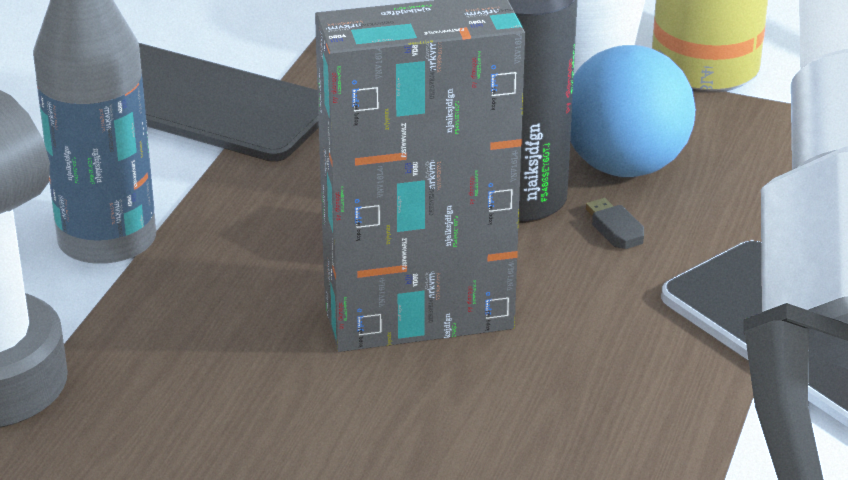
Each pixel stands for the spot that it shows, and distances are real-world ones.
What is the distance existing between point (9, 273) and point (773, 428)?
415 millimetres

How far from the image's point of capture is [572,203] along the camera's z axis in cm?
108.2

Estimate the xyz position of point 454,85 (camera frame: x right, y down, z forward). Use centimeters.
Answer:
(1.4, -7.0, 90.0)

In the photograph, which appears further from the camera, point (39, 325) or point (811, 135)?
point (39, 325)

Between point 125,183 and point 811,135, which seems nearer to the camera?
point 811,135

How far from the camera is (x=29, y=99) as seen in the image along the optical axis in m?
1.174

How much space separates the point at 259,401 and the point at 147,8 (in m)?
0.405

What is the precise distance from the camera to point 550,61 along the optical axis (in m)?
1.008

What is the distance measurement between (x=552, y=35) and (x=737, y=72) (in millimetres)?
209

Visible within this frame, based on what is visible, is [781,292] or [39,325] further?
[39,325]

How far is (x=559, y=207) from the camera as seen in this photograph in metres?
1.069

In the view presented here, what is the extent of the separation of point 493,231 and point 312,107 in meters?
0.231

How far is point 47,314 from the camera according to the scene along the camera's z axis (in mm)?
943

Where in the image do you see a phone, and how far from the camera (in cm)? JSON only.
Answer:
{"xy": [226, 105], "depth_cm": 115.0}

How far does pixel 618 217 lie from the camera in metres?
1.056

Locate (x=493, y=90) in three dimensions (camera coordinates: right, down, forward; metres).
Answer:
(0.032, -0.069, 0.906)

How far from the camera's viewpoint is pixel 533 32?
0.995m

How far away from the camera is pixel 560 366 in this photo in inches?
38.06

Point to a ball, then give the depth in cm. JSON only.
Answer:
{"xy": [630, 111], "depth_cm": 105.6}
